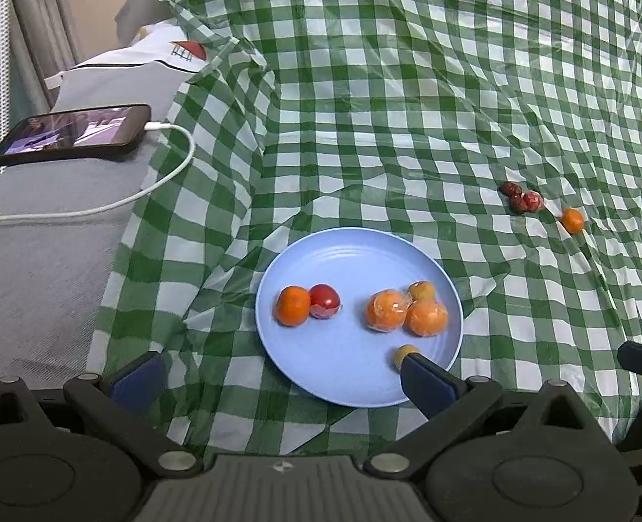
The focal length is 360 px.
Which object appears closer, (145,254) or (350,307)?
(145,254)

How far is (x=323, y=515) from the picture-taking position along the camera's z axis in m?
0.05

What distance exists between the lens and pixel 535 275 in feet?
1.30

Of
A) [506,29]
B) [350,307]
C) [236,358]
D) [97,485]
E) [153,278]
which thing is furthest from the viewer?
[506,29]

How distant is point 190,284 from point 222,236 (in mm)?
83

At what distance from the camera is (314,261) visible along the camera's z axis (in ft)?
1.25

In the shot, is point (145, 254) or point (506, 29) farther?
point (506, 29)

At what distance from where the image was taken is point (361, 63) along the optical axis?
551 millimetres

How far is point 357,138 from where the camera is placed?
0.55 m

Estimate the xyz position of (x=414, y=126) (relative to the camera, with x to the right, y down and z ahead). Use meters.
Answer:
(0.162, -0.227, 0.573)

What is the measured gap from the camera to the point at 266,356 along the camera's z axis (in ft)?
1.03

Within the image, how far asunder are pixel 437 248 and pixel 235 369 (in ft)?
0.88

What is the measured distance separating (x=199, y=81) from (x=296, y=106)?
0.747 feet

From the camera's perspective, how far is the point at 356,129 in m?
0.57

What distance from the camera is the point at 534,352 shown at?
1.071ft

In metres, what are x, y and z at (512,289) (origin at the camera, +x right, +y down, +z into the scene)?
(0.226, 0.033, 0.382)

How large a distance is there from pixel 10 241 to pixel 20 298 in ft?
0.16

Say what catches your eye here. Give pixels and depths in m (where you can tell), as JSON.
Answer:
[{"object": "light blue plate", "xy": [345, 254], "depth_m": 0.390}, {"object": "small orange", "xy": [573, 220], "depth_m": 0.439}, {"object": "white charging cable", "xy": [102, 209]}, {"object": "phone", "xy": [75, 134], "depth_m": 0.257}, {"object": "checked cloth", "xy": [443, 89], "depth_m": 0.546}]
